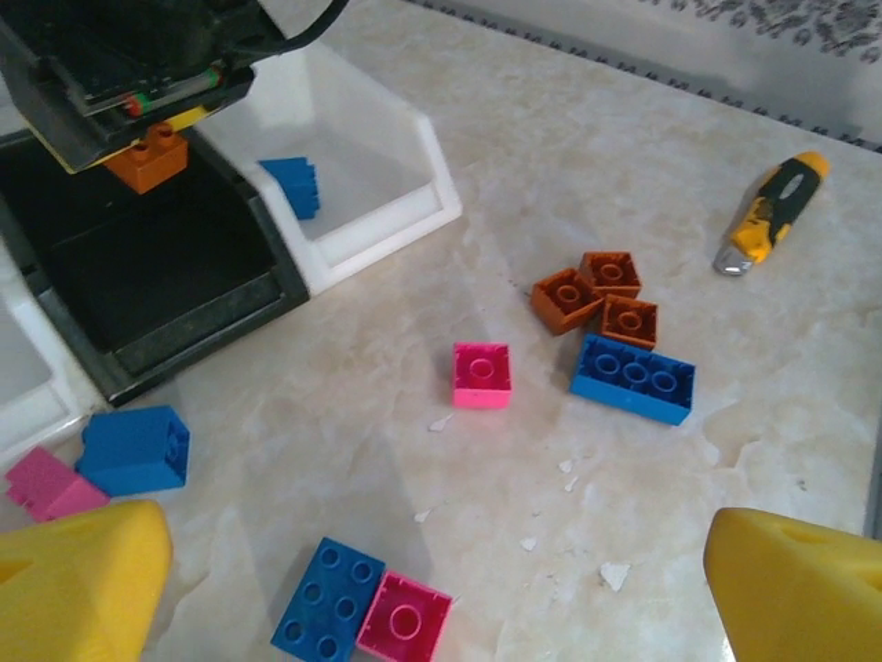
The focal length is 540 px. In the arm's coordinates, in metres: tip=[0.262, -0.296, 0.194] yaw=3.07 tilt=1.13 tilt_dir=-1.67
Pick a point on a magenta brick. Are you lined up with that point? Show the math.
Magenta brick: pixel (405, 619)
Where the gripper would land if lowered straight down: below the picture
Offset right in the picture ≈ -0.004 m
Offset up in the picture ≈ 0.017 m
Picture right, in the arm's axes = (cos(yaw), sin(yaw)) = (cos(3.07), sin(3.07)) = (-0.997, 0.072)
Picture up, in the arm's axes = (-sin(yaw), cos(yaw)) = (-0.072, -0.997)
Move = offset right · picture right + offset up · picture up = -0.004 · (-0.997, 0.072) + 0.017 · (-0.072, -0.997) = (0.003, -0.017) m
Target = tip + move = (0.262, -0.296) + (0.003, -0.017) = (0.265, -0.313) m
Distance to move = √(0.003² + (-0.017)²) = 0.017 m
Lined up (within 0.02 m)? 0.017 < 0.02, so yes
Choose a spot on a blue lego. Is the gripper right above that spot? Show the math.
Blue lego: pixel (620, 375)
Where the gripper would land if lowered straight down: below the picture
Offset right in the picture ≈ 0.112 m
Offset up in the picture ≈ 0.142 m
Picture right, in the arm's axes = (cos(yaw), sin(yaw)) = (cos(3.07), sin(3.07)) = (-0.997, 0.072)
Picture up, in the arm's axes = (-sin(yaw), cos(yaw)) = (-0.072, -0.997)
Move = offset right · picture right + offset up · picture up = 0.112 · (-0.997, 0.072) + 0.142 · (-0.072, -0.997) = (-0.122, -0.134) m
Target = tip + move = (0.262, -0.296) + (-0.122, -0.134) = (0.140, -0.430) m
Distance to move = √((-0.122)² + (-0.134)²) = 0.181 m
Lined up (within 0.02 m)? 0.181 ≥ 0.02, so no
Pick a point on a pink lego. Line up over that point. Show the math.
Pink lego: pixel (483, 368)
Where the gripper would land if lowered straight down: below the picture
Offset right in the picture ≈ 0.035 m
Offset up in the picture ≈ 0.146 m
Picture right, in the arm's axes = (cos(yaw), sin(yaw)) = (cos(3.07), sin(3.07)) = (-0.997, 0.072)
Picture up, in the arm's axes = (-sin(yaw), cos(yaw)) = (-0.072, -0.997)
Move = offset right · picture right + offset up · picture up = 0.035 · (-0.997, 0.072) + 0.146 · (-0.072, -0.997) = (-0.045, -0.143) m
Target = tip + move = (0.262, -0.296) + (-0.045, -0.143) = (0.217, -0.439) m
Distance to move = √((-0.045)² + (-0.143)²) = 0.150 m
Already lined up (within 0.02 m)? 0.150 ≥ 0.02, so no
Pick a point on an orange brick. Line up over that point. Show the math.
Orange brick: pixel (152, 162)
Where the gripper would land if lowered straight down: below the picture
Offset right in the picture ≈ -0.132 m
Offset up in the picture ≈ 0.192 m
Picture right, in the arm's axes = (cos(yaw), sin(yaw)) = (cos(3.07), sin(3.07)) = (-0.997, 0.072)
Picture up, in the arm's axes = (-sin(yaw), cos(yaw)) = (-0.072, -0.997)
Move = offset right · picture right + offset up · picture up = -0.132 · (-0.997, 0.072) + 0.192 · (-0.072, -0.997) = (0.118, -0.201) m
Target = tip + move = (0.262, -0.296) + (0.118, -0.201) = (0.380, -0.497) m
Distance to move = √(0.118² + (-0.201)²) = 0.233 m
Already lined up (within 0.02 m)? 0.233 ≥ 0.02, so no
